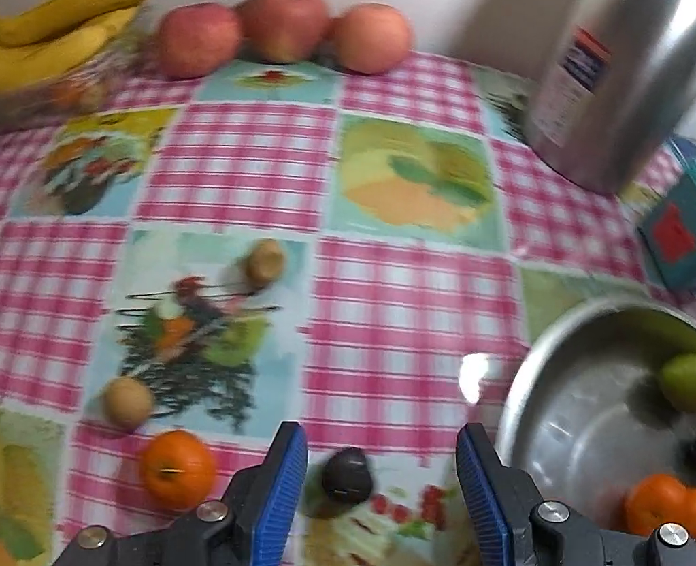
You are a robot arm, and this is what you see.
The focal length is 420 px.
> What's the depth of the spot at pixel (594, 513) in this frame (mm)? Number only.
182
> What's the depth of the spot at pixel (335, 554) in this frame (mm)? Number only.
170
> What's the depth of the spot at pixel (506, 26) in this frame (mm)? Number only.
356
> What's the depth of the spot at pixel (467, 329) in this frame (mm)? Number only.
235
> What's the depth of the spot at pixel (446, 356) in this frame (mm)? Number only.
226
